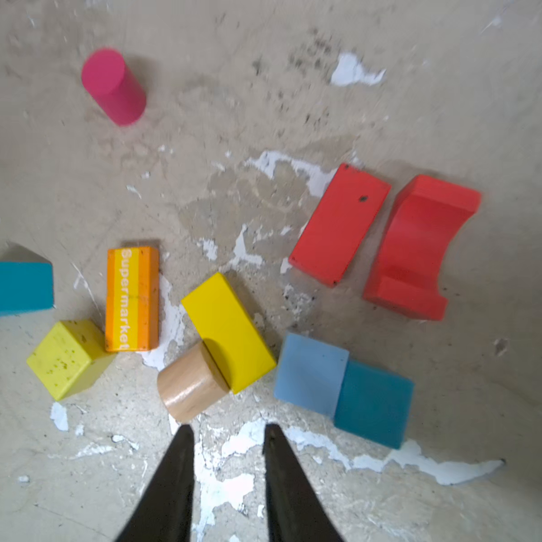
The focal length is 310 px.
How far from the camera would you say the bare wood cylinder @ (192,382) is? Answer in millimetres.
157
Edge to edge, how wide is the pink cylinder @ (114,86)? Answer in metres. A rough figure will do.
0.03
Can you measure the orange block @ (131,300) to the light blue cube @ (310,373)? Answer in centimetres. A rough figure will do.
11
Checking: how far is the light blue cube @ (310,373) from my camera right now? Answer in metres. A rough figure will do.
0.14
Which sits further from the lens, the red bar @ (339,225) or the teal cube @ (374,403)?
red bar
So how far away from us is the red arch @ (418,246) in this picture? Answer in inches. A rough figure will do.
6
